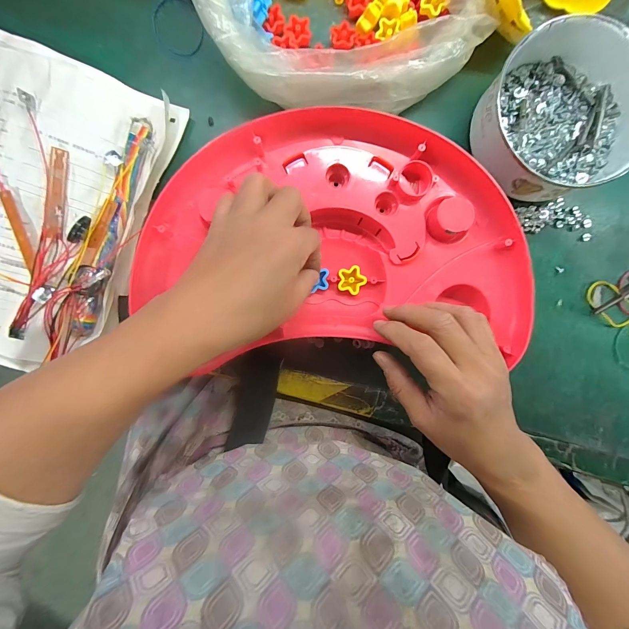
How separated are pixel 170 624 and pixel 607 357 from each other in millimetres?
434

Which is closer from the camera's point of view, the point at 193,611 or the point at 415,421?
the point at 193,611

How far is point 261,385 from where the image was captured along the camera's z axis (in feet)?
0.973

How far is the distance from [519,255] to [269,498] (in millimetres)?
278

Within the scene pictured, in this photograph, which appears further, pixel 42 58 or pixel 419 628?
pixel 42 58

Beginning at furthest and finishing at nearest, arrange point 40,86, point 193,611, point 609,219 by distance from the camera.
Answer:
point 609,219, point 40,86, point 193,611

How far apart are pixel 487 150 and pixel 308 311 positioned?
247 millimetres

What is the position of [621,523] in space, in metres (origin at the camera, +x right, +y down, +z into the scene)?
(0.565, 0.385, 0.552)

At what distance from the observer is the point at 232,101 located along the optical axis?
12.08 inches

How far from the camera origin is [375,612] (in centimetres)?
13.4

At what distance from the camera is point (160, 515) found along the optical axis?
17.3 centimetres

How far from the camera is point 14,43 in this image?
270 millimetres

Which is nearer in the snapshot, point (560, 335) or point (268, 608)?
point (268, 608)

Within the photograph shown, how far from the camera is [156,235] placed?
0.258 m

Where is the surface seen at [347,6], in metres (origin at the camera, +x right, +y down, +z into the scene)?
(0.032, -0.301, 0.293)

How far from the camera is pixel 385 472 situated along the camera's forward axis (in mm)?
207

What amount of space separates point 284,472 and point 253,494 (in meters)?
0.025

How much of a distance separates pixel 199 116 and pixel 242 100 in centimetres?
4.9

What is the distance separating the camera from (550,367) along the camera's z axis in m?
0.321

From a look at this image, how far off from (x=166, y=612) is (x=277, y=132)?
1.055 ft

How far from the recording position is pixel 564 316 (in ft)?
1.052

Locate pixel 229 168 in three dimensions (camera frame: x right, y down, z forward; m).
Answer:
(-0.077, -0.133, 0.272)

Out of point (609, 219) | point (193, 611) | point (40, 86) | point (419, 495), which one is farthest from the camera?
point (609, 219)
